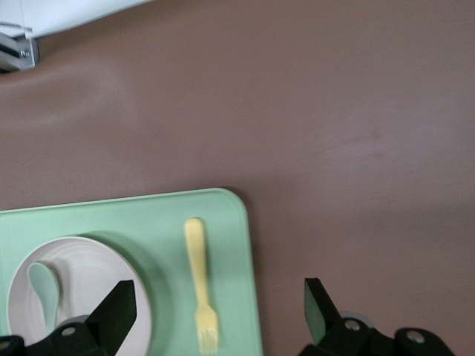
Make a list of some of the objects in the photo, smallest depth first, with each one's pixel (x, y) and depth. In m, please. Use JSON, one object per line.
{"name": "yellow fork", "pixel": [206, 320], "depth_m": 0.339}
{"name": "green tray", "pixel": [147, 231], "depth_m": 0.353}
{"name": "light green spoon", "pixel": [43, 279], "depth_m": 0.366}
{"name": "white plate", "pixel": [87, 269], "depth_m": 0.367}
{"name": "metal bracket", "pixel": [20, 53], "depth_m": 0.384}

